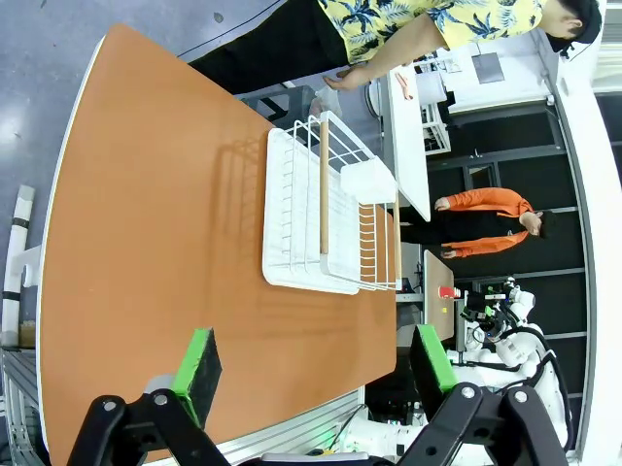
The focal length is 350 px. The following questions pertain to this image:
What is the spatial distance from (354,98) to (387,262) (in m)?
2.31

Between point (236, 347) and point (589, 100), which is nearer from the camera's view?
point (236, 347)

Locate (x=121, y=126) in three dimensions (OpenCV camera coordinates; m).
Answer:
(-0.242, -0.143, 0.392)

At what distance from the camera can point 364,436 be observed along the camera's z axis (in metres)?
1.01

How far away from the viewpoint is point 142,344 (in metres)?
0.39

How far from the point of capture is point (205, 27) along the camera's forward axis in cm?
174.2

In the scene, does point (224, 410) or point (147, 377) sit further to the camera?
point (224, 410)

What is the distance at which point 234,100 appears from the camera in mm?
596

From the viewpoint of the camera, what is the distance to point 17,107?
879 mm

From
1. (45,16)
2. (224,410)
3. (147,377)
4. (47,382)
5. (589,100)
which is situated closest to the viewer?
(47,382)

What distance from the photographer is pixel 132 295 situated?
1.282 feet

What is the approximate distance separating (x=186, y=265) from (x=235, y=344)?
0.16m

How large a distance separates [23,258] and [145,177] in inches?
30.44

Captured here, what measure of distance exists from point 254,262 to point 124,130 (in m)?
0.31

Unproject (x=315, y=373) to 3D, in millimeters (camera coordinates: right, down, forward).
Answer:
(10, 302, 748)

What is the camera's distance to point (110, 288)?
1.195 feet

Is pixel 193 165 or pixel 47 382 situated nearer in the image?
pixel 47 382

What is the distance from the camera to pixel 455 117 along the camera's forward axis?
176.00 inches

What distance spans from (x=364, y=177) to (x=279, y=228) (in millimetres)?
301

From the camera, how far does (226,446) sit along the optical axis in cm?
59.1

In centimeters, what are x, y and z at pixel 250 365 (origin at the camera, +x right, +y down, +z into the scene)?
(-10.3, 21.7, 56.7)

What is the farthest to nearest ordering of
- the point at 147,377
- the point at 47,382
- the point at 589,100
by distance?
1. the point at 589,100
2. the point at 147,377
3. the point at 47,382

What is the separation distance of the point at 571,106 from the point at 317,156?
4301 millimetres
